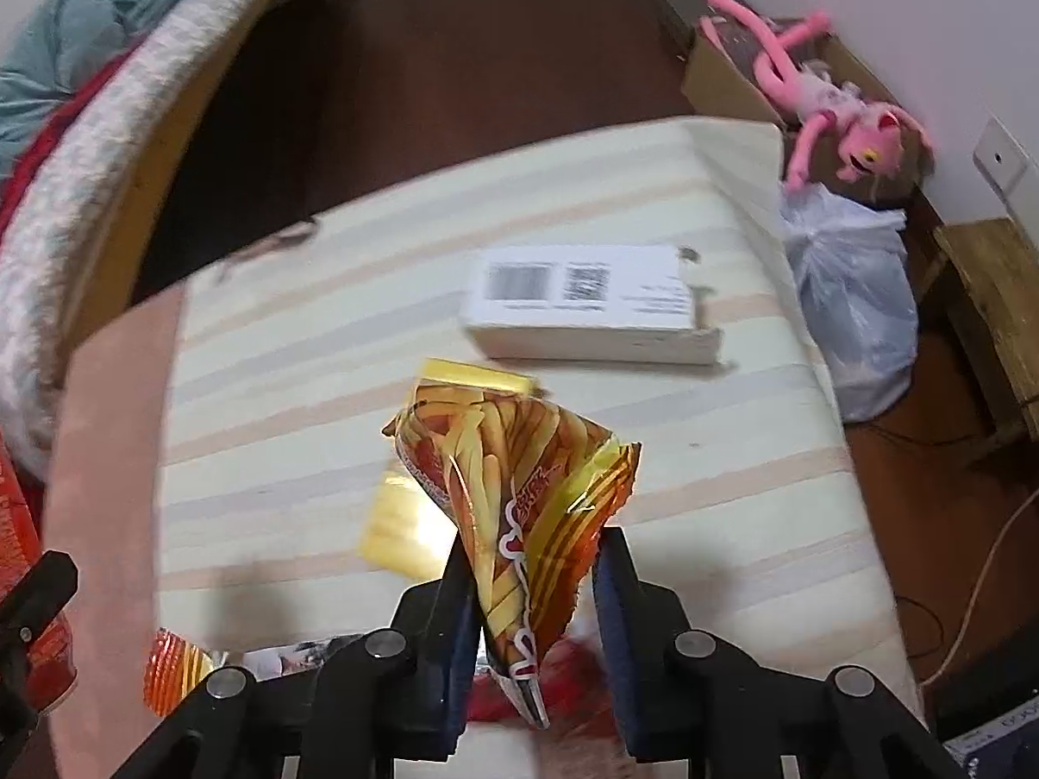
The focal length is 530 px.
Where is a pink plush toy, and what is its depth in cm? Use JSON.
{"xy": [870, 128], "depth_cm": 49.4}
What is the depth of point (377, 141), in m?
1.19
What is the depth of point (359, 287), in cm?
29.5
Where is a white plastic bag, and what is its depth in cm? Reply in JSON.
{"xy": [846, 254], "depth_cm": 54.4}
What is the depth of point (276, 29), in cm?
168.9
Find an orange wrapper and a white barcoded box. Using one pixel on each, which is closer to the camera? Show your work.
Orange wrapper: at (530, 480), depth ≈ 10.6 cm
White barcoded box: at (535, 300), depth ≈ 21.8 cm
Compare the depths: 10.6 < 21.8
Answer: orange wrapper
